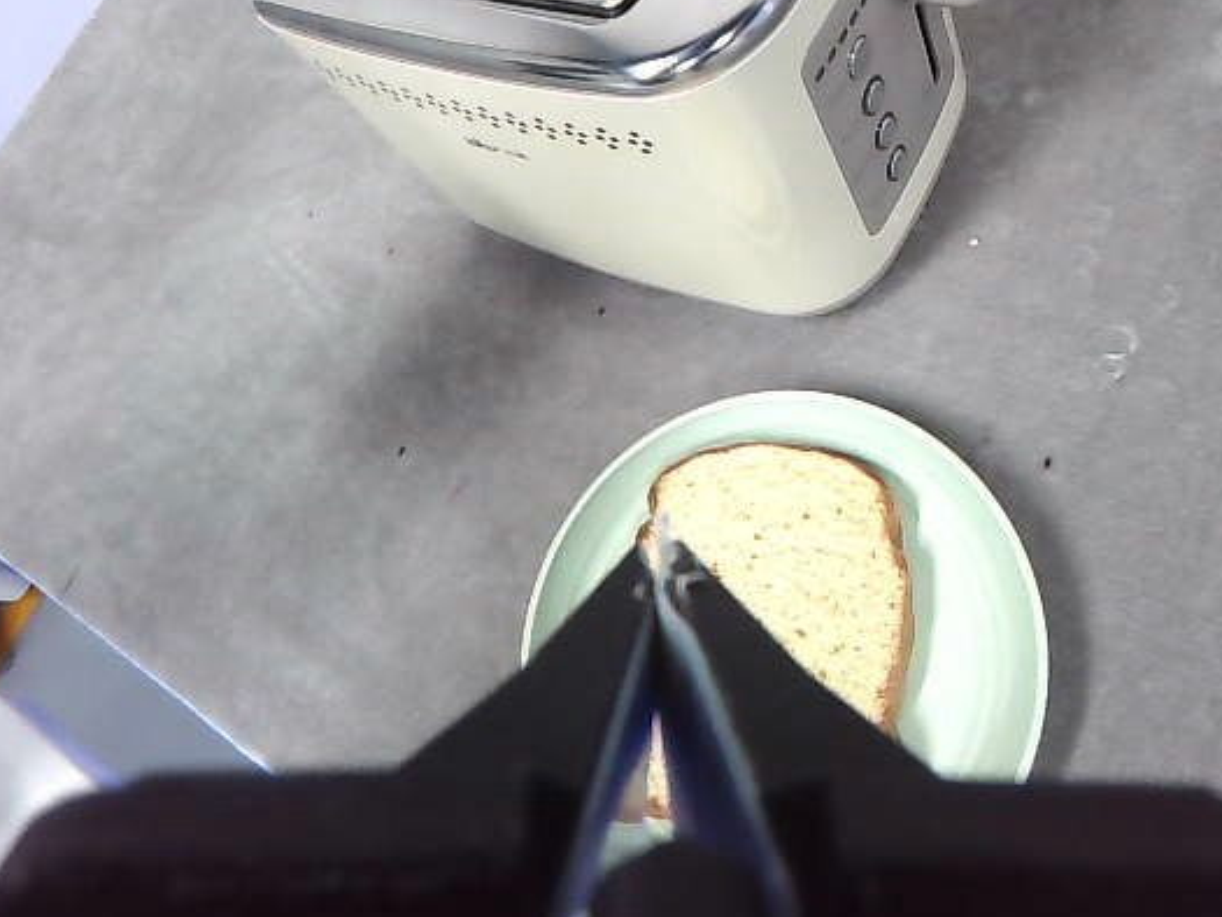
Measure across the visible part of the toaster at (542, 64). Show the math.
Real size ~ 26.3 cm
Opposite edges: (310, 64), (962, 64)
Size in pixels = 962 - 310 = 652 px
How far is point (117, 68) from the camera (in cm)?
76.3
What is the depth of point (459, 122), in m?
0.402
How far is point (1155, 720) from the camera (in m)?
0.354
